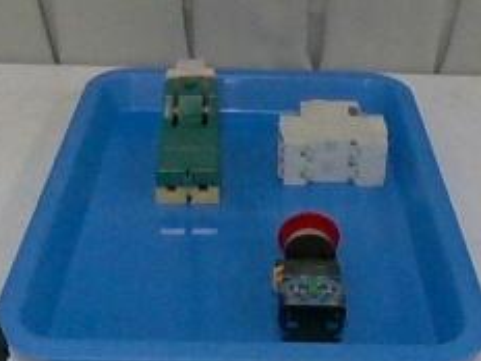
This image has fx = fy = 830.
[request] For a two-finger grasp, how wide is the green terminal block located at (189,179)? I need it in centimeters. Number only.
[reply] 4.2
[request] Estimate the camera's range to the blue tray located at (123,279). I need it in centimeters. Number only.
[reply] 50.3
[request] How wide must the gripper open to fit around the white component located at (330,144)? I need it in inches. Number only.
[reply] 3.0
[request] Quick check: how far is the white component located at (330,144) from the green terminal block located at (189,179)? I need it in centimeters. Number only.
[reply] 10.2
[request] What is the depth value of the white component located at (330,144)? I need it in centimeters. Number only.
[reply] 57.9
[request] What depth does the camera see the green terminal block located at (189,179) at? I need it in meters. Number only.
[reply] 0.557
